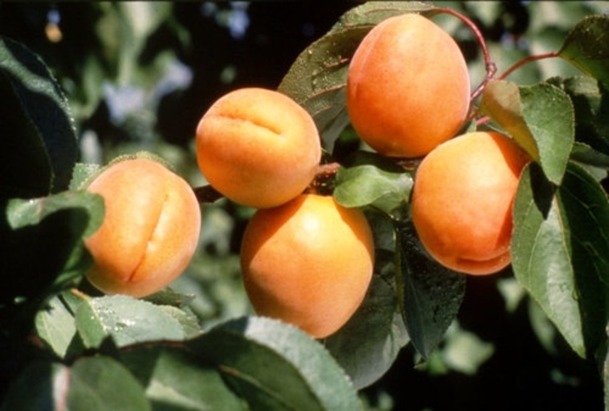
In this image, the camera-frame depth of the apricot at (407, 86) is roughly 17.7 inches.
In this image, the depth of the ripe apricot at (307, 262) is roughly 17.4 inches.
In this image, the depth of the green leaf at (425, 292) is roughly 18.4 inches.
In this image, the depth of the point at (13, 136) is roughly 16.3 inches.
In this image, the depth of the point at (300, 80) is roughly 20.0 inches.
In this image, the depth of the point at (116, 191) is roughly 16.4 inches.
